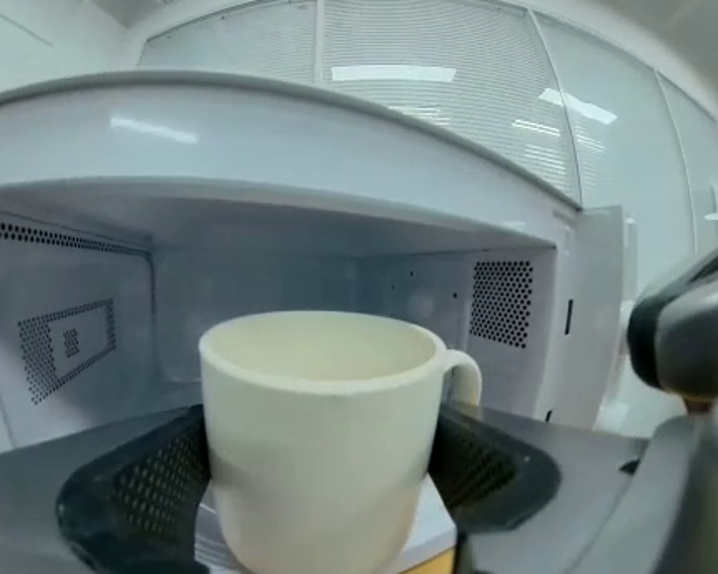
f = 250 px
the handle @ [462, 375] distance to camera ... 10.0 cm.
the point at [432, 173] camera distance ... 8.8 cm.
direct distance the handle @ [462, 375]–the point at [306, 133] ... 10.6 cm.
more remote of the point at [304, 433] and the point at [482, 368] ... The point at [482, 368].
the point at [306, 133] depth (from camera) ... 6.6 cm.
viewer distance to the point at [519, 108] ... 74.5 cm.
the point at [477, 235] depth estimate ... 12.4 cm.
